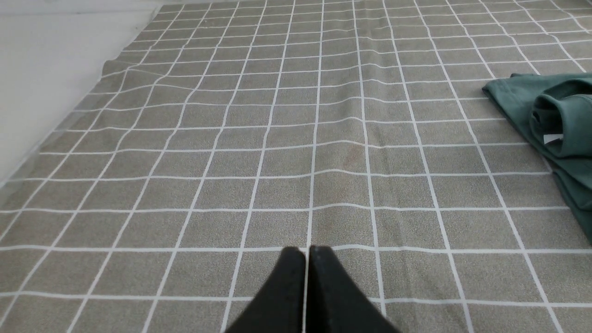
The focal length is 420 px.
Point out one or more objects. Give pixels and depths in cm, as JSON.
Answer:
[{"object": "small white label", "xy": [553, 138], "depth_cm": 32.3}]

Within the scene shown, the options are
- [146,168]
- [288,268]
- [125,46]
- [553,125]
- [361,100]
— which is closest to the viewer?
[288,268]

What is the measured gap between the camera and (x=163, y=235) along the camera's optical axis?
1.027 ft

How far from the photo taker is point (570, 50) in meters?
0.491

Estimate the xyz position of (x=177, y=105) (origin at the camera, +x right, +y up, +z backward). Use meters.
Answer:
(-0.132, 0.073, -0.458)

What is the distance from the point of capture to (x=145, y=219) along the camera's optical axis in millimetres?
328

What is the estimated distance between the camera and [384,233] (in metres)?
0.296

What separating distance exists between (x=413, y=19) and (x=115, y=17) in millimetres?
502

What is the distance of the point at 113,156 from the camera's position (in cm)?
39.7

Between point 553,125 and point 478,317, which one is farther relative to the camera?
point 553,125

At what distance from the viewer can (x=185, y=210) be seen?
13.09 inches

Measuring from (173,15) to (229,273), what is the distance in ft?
1.810

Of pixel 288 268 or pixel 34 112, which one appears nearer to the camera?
pixel 288 268

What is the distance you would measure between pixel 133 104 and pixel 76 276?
0.778ft

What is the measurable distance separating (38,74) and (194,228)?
411 mm

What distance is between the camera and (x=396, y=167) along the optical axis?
353 mm

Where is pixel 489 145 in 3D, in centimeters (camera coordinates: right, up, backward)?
(16.6, 2.3, -36.4)

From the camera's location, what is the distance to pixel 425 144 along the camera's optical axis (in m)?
0.373
